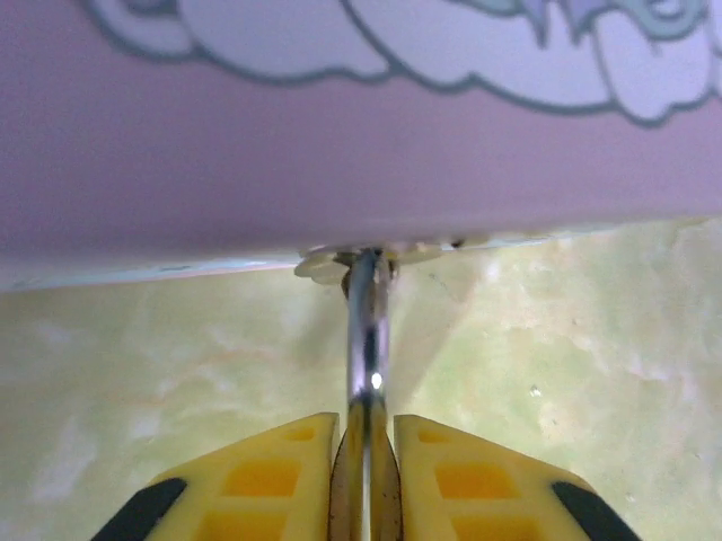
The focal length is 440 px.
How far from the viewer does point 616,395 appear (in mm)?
144

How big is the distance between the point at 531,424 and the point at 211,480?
98 mm

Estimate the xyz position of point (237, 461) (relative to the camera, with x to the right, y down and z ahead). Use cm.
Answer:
(-2.0, 3.0, 7.0)

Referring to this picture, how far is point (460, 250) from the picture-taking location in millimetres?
122

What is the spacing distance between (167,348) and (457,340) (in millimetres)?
72

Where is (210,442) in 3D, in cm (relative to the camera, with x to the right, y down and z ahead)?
(-3.2, 3.6, 9.3)

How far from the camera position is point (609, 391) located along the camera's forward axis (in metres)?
0.143

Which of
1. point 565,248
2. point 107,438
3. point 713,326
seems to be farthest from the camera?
point 713,326

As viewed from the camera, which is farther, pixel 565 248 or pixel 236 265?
pixel 565 248

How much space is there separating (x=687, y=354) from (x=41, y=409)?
196mm

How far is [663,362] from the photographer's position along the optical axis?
0.508ft

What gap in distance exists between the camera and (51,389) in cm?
8.2

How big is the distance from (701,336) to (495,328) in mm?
98

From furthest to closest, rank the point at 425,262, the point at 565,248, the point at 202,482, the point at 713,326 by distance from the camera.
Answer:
the point at 713,326 > the point at 565,248 > the point at 425,262 > the point at 202,482

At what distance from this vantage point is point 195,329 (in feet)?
0.305

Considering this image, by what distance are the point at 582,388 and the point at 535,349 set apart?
0.91 inches

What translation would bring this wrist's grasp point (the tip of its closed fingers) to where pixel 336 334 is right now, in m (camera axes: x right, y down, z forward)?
(-0.007, -0.015, 0.011)

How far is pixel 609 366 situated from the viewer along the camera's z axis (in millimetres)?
143

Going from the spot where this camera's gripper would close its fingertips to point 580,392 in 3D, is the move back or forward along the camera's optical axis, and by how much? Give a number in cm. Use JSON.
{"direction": "forward", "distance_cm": 4.2}

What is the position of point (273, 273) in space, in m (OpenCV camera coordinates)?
(-0.020, 0.001, 0.101)

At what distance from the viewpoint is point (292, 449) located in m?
0.073

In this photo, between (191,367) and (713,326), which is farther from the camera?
(713,326)

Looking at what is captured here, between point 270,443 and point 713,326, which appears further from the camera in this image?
point 713,326

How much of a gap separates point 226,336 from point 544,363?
92 millimetres

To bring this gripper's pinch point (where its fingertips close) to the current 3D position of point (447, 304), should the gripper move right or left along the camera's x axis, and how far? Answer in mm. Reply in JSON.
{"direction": "right", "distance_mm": 22}

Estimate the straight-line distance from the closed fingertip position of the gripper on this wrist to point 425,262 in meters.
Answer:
0.042

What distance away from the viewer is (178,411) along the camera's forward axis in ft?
0.297
